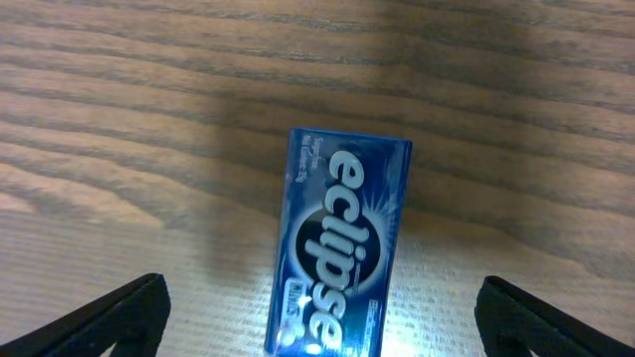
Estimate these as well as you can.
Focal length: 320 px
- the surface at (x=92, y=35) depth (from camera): 13 cm
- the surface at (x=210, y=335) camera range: 13 cm
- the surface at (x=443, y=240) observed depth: 12 cm
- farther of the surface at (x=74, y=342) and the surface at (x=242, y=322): the surface at (x=242, y=322)
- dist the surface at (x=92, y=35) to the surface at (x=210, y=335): 13 cm
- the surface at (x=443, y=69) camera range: 11 cm
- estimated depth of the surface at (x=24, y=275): 14 cm
